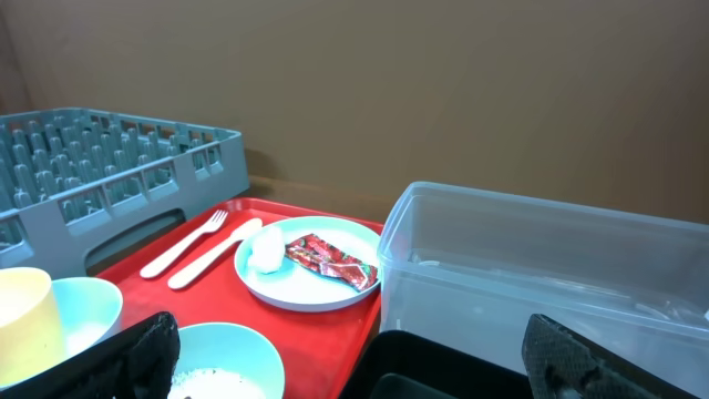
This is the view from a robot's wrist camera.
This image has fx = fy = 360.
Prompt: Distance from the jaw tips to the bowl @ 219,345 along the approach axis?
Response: 13.6 cm

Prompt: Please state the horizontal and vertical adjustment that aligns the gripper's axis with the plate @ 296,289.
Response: left 6.2 cm; down 18.4 cm

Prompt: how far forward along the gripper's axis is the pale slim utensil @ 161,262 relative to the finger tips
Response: 28.2 cm

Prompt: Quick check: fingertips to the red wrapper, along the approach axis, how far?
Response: 30.6 cm

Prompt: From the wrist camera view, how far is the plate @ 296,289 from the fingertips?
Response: 31.2 cm

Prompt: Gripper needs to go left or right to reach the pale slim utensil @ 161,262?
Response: left

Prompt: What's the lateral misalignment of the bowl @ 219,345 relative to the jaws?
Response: left 10.4 cm

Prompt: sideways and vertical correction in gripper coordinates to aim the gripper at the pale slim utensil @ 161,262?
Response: left 22.8 cm; down 17.5 cm

